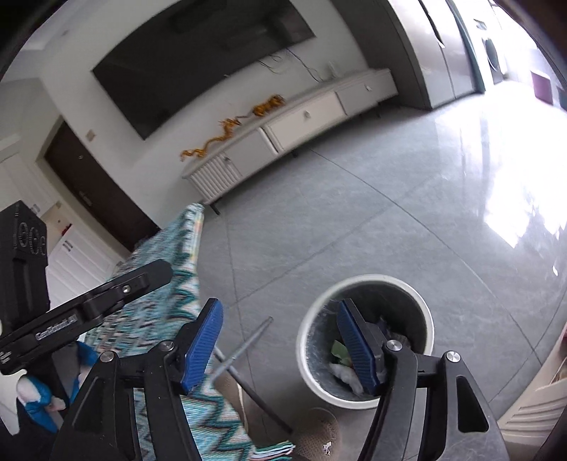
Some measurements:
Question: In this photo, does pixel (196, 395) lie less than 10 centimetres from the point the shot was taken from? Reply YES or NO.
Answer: NO.

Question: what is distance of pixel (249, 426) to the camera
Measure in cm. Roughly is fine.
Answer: 52 centimetres.

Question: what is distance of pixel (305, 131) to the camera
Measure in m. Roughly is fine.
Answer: 1.39 metres.

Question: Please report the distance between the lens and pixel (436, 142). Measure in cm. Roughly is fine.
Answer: 91 centimetres.

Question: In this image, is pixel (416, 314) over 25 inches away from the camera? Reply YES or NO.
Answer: NO.

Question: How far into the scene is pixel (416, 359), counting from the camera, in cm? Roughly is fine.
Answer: 6 centimetres.

